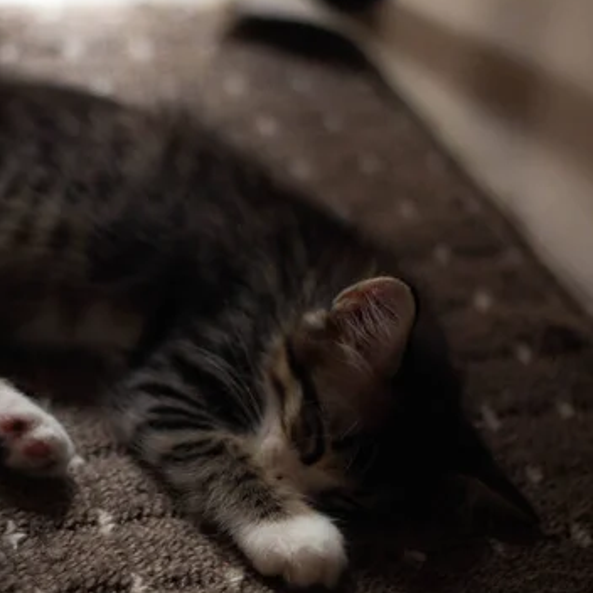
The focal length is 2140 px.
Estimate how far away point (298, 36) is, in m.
0.769
